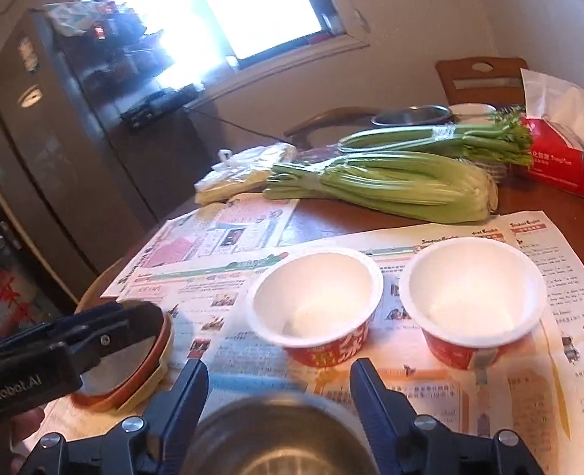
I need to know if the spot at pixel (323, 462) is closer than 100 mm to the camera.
nope
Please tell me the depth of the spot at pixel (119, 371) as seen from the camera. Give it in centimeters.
It's roughly 26.6 cm from the lens.
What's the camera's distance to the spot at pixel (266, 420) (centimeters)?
Looks like 16.7 cm.
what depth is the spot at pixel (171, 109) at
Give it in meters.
Roughly 1.061 m from the viewpoint.
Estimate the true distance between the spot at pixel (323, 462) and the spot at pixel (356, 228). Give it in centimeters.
Approximately 28.0 cm.
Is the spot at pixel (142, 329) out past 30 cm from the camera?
nope
